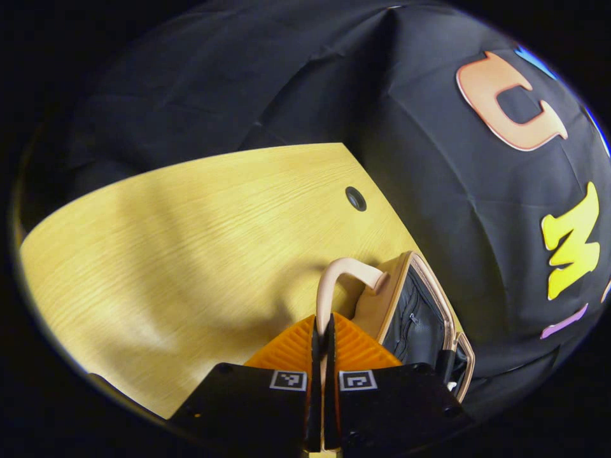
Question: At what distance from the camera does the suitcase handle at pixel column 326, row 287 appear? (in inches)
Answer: 5.3 inches

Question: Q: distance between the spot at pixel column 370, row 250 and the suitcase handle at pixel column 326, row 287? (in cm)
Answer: 16.8 centimetres

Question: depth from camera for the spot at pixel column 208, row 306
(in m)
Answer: 0.117 metres

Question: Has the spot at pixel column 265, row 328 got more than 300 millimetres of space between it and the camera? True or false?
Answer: False

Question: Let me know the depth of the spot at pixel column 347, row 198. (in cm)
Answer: 30.8 centimetres

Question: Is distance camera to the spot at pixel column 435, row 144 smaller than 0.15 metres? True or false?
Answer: False

